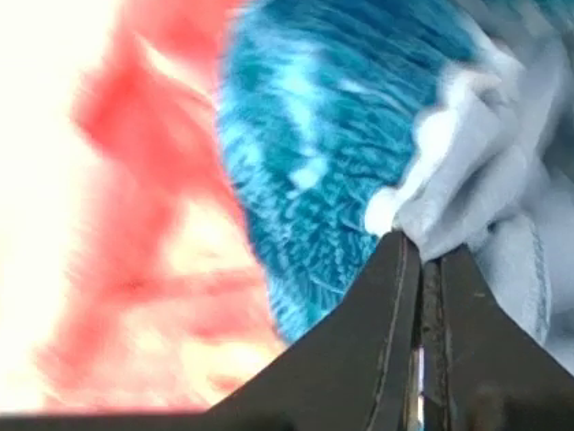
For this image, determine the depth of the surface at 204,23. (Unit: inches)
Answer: The surface at 204,23 sits about 12.6 in away.
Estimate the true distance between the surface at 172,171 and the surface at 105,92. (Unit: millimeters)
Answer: Close to 39 mm.
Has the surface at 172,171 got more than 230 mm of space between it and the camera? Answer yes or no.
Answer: yes
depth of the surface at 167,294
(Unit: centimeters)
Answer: It's roughly 35.7 cm from the lens.
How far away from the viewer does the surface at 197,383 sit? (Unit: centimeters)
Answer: 35.2 cm.
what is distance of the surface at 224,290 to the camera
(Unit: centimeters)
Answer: It's about 35.3 cm away.
